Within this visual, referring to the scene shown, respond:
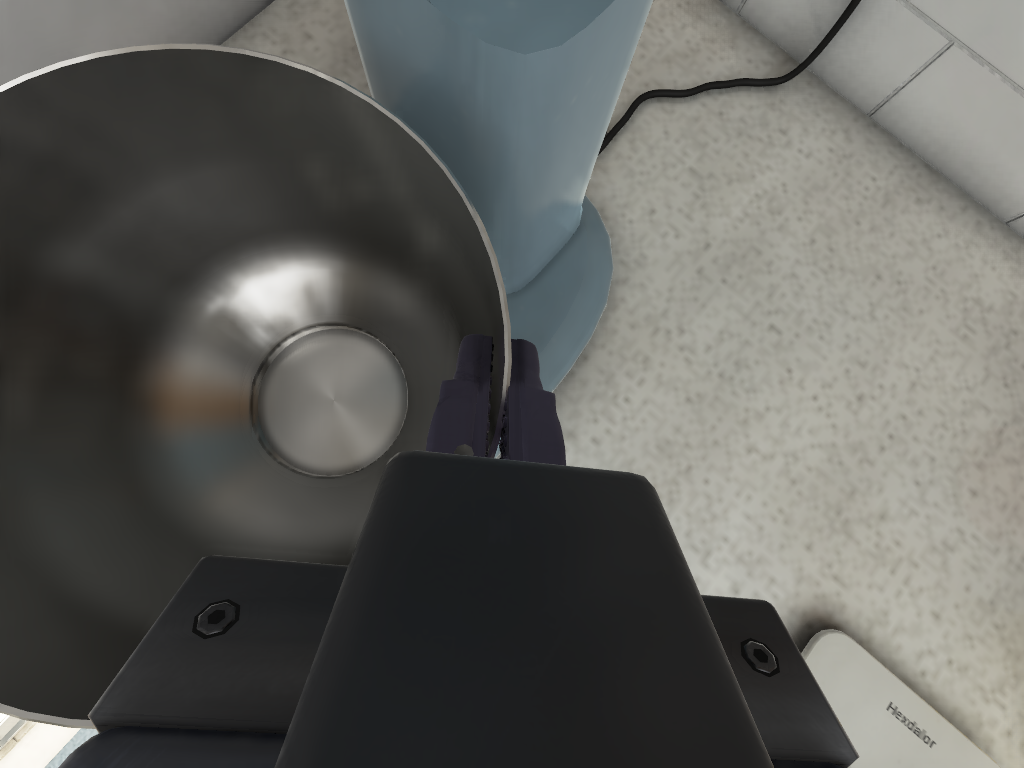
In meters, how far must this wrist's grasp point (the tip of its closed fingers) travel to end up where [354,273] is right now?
0.13

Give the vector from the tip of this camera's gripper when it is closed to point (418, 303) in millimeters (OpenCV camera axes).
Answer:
(-48, -35, 84)

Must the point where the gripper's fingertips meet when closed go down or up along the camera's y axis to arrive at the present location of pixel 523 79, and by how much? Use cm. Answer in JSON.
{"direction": "up", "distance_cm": 8.9}

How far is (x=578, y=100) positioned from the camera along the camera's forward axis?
0.17 meters

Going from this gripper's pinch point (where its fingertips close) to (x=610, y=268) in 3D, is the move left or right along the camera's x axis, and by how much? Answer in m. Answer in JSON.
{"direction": "right", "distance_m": 0.080}

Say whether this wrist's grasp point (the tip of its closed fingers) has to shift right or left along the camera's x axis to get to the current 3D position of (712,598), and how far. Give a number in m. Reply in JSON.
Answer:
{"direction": "right", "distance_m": 0.035}

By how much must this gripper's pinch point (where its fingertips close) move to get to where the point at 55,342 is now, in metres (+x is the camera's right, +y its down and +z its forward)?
(-0.190, -0.008, 0.022)

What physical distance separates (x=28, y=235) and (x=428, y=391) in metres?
0.17

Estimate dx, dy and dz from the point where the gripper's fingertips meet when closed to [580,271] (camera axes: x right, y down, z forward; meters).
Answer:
(0.056, -0.073, 0.159)

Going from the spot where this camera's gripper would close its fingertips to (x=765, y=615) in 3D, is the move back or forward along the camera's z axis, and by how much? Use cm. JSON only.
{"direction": "back", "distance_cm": 10.5}

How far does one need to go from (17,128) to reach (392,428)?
189 millimetres

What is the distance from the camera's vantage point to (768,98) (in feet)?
1.32

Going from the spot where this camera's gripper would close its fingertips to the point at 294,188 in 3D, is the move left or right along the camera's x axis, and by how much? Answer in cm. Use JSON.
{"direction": "left", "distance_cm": 9.7}

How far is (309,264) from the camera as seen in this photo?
252mm

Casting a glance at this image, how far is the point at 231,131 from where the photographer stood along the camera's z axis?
17.8 cm

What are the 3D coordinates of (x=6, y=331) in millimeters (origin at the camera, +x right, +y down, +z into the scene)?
(-199, -21, 174)

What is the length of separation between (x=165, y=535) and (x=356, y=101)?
20.5 cm

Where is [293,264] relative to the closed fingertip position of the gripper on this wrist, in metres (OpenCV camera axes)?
(-0.118, -0.057, 0.082)

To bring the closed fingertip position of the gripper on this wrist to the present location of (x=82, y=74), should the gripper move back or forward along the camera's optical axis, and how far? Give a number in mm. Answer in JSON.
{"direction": "back", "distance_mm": 26}

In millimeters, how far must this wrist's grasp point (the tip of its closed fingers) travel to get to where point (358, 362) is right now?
139
